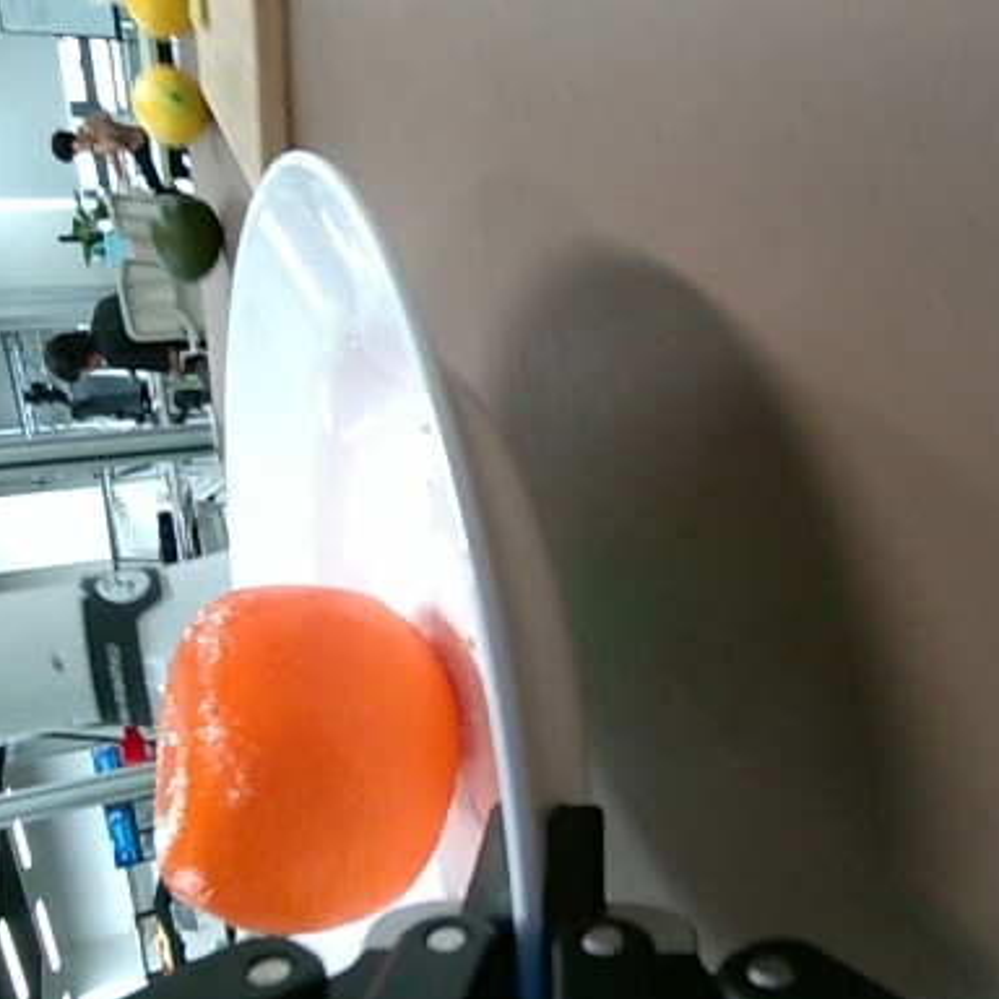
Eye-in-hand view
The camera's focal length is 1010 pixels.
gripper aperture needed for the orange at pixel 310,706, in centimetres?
About 6.3 centimetres.
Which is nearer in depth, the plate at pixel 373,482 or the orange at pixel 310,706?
The orange, I think.
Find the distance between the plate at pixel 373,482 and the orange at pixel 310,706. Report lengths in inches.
Roughly 2.8 inches in a straight line.
